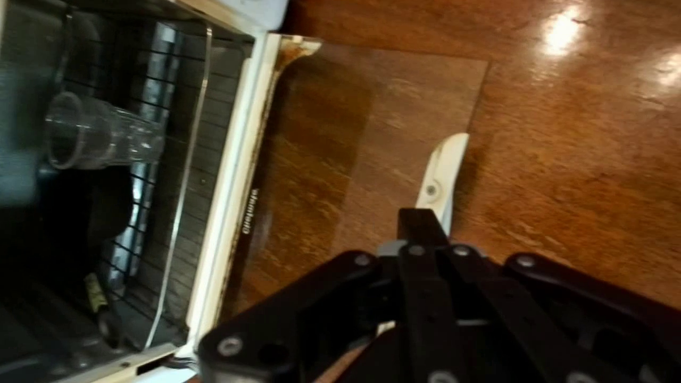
Input: Find the distance between point (326, 61) and the dark pan at (106, 202). In meters, please. Round it.
Output: 0.20
Input: The dark pan at (106, 202) is how far from the camera? In meters, please. Round it.
Output: 0.29
Input: What's the camera depth reading for point (535, 202)? In meters, please. Round it.
Output: 0.23
Input: What's the depth to point (472, 78)? In meters, please. Round it.
Output: 0.25
Input: What's nearer the camera in this picture, point (326, 61) or point (561, 220)?
Output: point (561, 220)
Input: So how far away from us is point (79, 58) in this picture? In meters, please. Round it.
Output: 0.38
Input: Is point (111, 88) nearer the camera than point (662, 234) is?
Output: no
